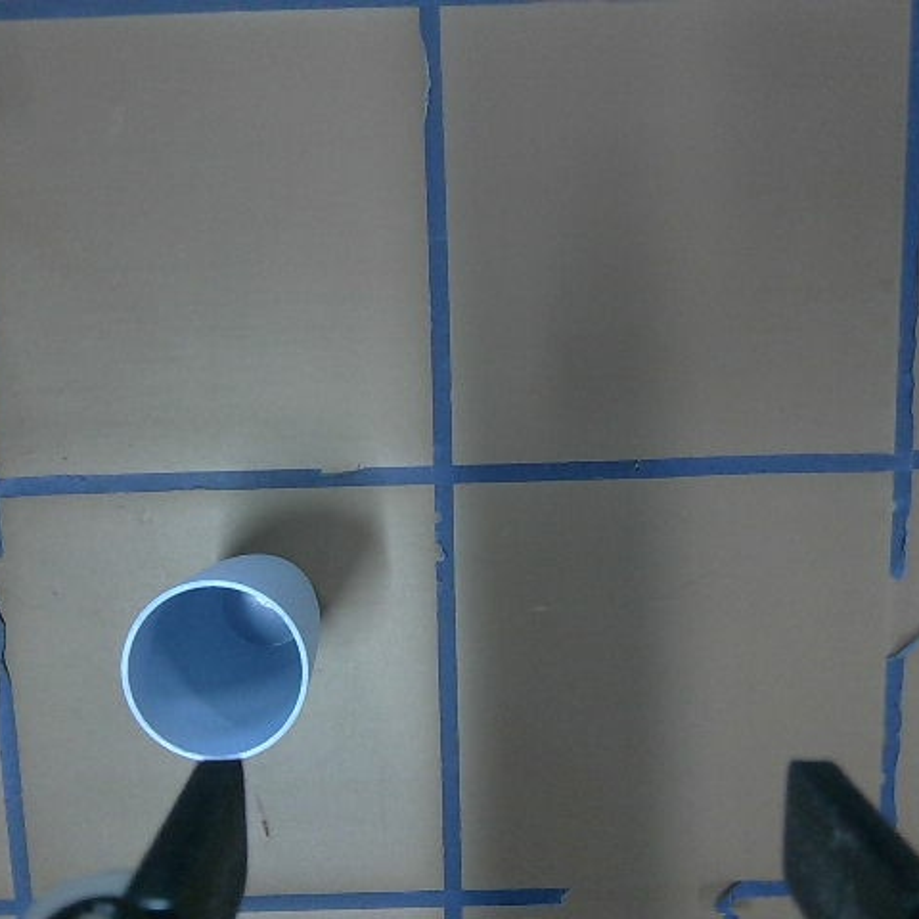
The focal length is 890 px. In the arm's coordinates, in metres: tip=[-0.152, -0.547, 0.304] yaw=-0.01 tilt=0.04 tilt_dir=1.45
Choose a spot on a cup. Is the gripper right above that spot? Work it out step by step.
Cup: at (219, 655)
Where the gripper would land: (466, 528)
Gap right in the image: about -0.127 m
Gap up in the image: about -0.059 m
Image right, in the arm's axes = (cos(yaw), sin(yaw)) = (cos(-0.01), sin(-0.01)) = (1.000, -0.010)
Image up, in the arm's axes = (-sin(yaw), cos(yaw)) = (0.010, 1.000)
Move = gap right * image right + gap up * image up = -0.127 * (1.000, -0.010) + (-0.059) * (0.010, 1.000) = (-0.128, -0.058) m
Target = tip + move = (-0.152, -0.547) + (-0.128, -0.058) = (-0.280, -0.605) m
Length of the move = sqrt((-0.128)^2 + (-0.058)^2) = 0.141 m
Lined up (within 0.02 m)? 0.141 >= 0.02, so no
